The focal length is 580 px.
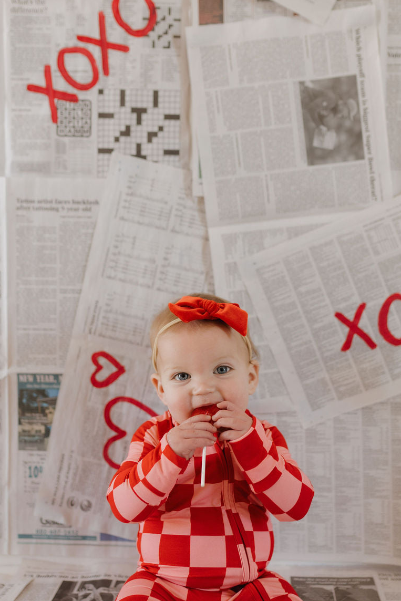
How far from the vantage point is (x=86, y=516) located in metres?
1.09

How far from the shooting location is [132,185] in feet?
3.50

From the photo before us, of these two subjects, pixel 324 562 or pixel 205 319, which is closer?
pixel 205 319

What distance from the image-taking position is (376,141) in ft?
3.40

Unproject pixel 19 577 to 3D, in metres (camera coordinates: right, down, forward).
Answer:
(-0.32, 0.49, 1.03)

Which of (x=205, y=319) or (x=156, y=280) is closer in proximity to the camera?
(x=205, y=319)

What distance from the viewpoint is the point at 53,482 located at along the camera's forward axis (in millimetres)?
1086

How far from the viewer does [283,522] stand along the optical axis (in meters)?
1.07

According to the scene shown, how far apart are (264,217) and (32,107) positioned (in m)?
0.46

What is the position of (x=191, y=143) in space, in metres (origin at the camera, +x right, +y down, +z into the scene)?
(-0.02, -0.29, 1.06)

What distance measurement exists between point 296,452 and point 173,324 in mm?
405

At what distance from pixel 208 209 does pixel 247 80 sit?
0.24 metres

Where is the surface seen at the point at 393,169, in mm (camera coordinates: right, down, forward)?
(348, -235, 1044)

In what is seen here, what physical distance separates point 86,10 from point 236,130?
1.12 feet

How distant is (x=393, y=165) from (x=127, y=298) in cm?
54

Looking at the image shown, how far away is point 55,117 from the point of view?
3.48 feet

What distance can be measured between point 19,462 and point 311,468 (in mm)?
547

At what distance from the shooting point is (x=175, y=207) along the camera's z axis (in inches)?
42.2

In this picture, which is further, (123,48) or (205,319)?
(123,48)

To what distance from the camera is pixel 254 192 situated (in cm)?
105

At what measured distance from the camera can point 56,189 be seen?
107 cm
